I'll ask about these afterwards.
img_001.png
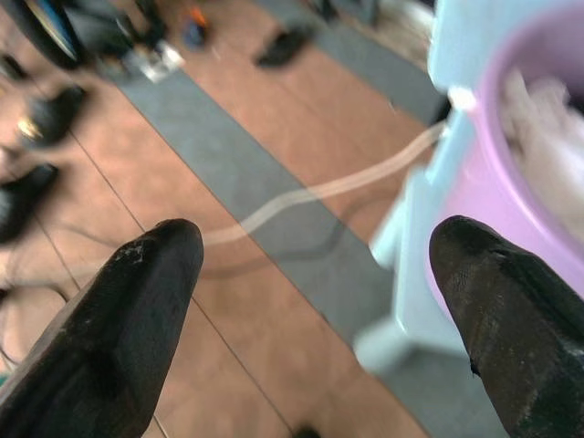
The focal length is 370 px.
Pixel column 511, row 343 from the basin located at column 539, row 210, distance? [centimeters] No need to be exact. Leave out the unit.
21
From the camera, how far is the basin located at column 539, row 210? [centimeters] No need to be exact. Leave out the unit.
24
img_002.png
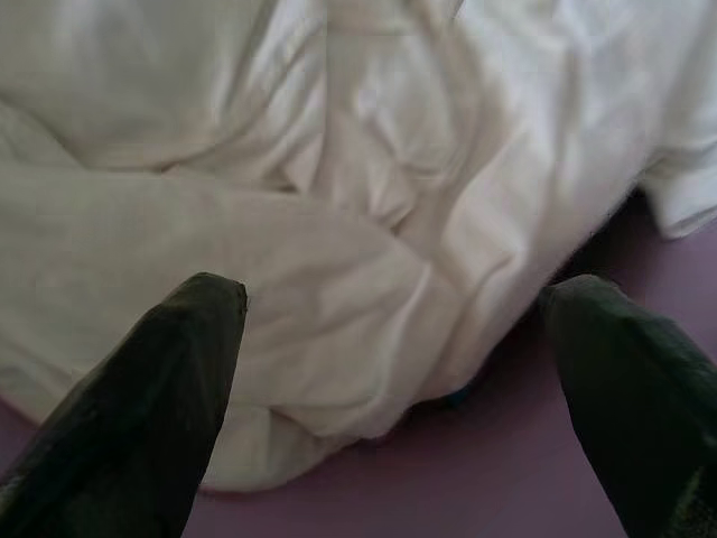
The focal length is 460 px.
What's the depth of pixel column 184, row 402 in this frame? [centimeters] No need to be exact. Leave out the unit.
7
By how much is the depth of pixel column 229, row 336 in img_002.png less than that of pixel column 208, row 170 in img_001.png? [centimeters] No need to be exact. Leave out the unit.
85
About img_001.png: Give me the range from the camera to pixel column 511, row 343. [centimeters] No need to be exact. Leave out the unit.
7
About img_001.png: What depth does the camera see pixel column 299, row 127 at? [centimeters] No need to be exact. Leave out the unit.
98
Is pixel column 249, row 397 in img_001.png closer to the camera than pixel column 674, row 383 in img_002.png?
No.
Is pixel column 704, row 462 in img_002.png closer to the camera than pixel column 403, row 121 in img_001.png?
Yes.
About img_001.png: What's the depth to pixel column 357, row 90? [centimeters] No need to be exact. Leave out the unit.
103
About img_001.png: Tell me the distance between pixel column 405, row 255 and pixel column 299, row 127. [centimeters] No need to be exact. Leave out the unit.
55
